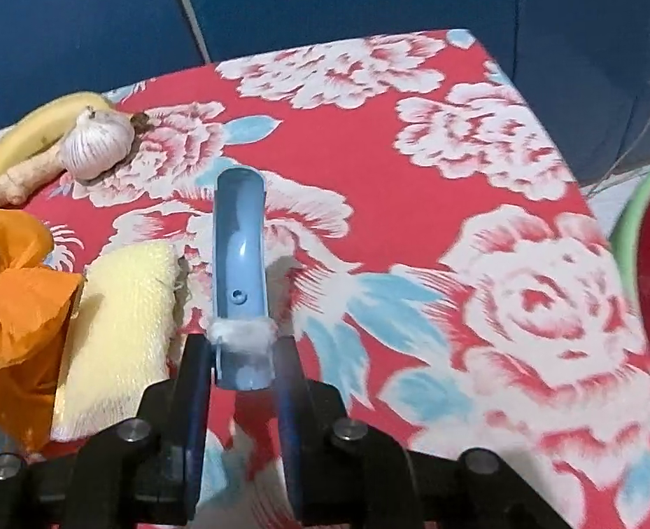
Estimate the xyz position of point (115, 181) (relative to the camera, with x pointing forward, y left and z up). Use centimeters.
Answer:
(25.5, 13.6, 5.5)

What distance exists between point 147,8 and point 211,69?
0.187 meters

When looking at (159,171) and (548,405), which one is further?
(159,171)

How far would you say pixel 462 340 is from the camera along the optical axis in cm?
16.1

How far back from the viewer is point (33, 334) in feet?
0.419

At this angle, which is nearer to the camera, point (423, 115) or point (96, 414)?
point (96, 414)

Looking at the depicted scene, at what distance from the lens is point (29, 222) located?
0.148m

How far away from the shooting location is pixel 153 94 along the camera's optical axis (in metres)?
0.322

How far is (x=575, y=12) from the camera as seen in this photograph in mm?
530

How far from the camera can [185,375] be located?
9.4cm

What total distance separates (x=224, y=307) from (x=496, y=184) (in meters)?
0.154

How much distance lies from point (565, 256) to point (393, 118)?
0.132 metres

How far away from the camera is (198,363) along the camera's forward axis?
101 mm

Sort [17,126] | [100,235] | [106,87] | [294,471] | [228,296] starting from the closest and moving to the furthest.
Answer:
1. [294,471]
2. [228,296]
3. [100,235]
4. [17,126]
5. [106,87]

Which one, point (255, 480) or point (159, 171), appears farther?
point (159, 171)

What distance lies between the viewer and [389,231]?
7.81 inches

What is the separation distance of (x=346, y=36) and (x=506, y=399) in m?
0.497

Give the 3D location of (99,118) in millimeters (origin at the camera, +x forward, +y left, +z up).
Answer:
(247, 149, 98)

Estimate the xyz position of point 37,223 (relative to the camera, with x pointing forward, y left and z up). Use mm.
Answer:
(152, 120, 16)

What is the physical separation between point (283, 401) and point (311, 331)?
0.081 meters

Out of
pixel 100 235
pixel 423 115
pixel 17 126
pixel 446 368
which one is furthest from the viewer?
pixel 17 126

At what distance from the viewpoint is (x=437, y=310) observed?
171 mm

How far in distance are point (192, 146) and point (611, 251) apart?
25.2 cm
